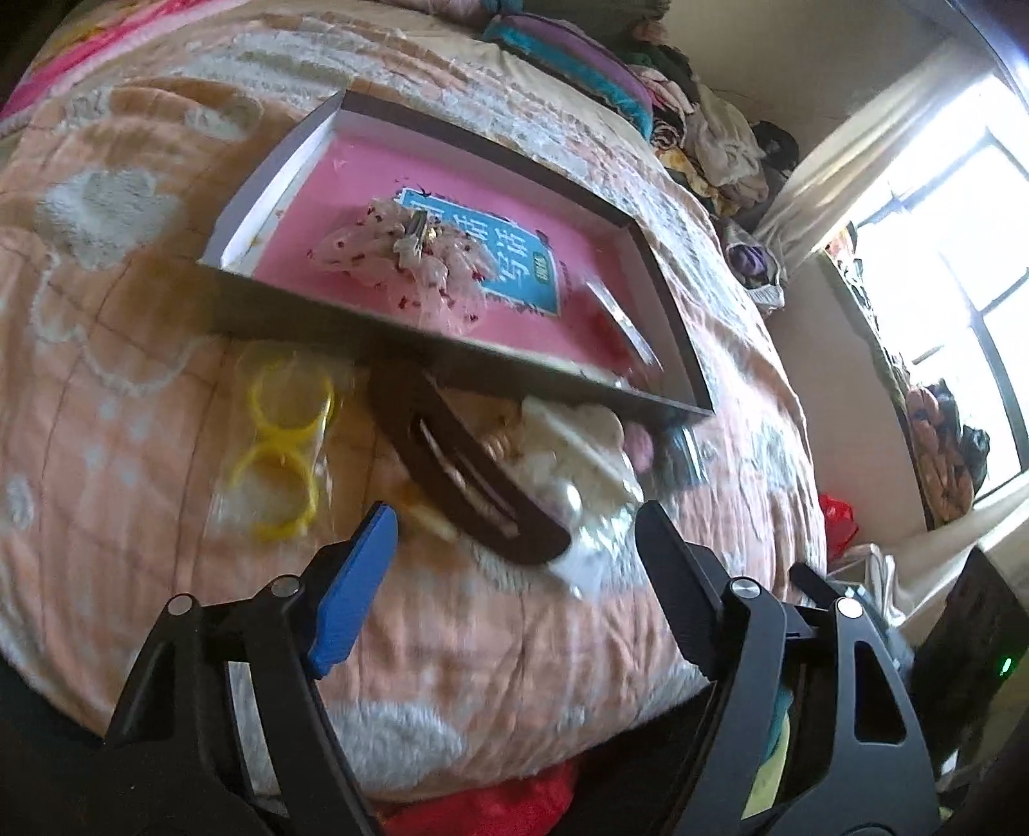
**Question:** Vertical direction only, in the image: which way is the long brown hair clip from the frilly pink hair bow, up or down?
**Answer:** Down.

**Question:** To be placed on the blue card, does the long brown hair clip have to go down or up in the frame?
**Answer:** Up.

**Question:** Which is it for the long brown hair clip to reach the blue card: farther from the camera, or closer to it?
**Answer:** Farther.

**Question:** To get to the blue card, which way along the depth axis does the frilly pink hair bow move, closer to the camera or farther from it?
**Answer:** Farther.

